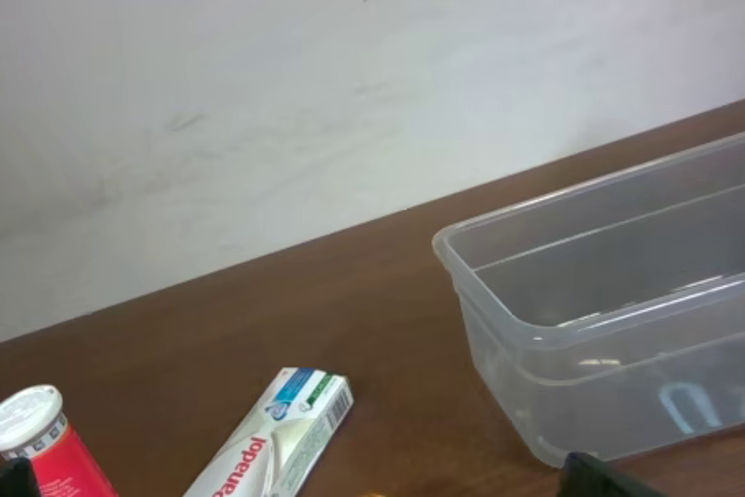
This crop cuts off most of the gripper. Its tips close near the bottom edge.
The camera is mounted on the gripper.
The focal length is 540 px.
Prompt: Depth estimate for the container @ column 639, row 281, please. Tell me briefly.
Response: 0.356 m.

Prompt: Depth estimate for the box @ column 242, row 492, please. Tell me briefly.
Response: 0.290 m.

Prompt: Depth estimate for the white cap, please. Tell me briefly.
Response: 0.201 m.

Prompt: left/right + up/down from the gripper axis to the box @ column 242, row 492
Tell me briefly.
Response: I'd say 0.033 m to the left and 0.152 m down.

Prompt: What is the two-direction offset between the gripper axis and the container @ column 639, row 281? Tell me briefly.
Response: It's 0.226 m to the right and 0.076 m down.

